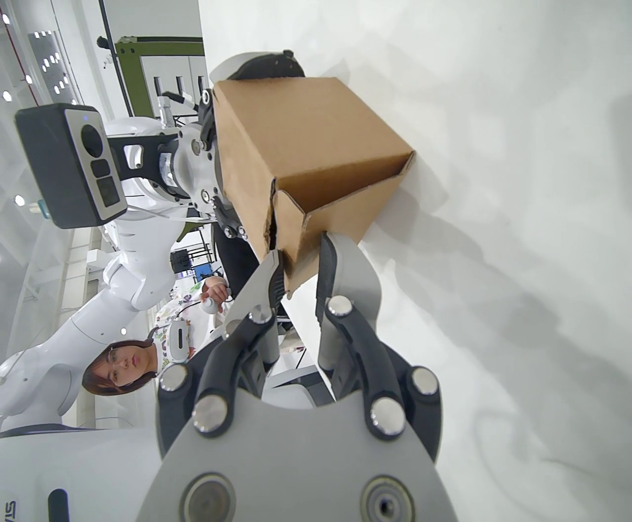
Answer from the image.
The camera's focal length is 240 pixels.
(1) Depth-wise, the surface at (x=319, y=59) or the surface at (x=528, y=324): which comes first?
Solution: The surface at (x=528, y=324) sits closer.
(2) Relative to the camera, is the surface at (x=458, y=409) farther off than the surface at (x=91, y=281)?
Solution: No
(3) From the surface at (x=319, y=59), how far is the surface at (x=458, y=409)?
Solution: The distance is about 25.9cm.
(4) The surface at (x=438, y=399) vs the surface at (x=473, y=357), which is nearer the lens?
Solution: The surface at (x=438, y=399), I think.
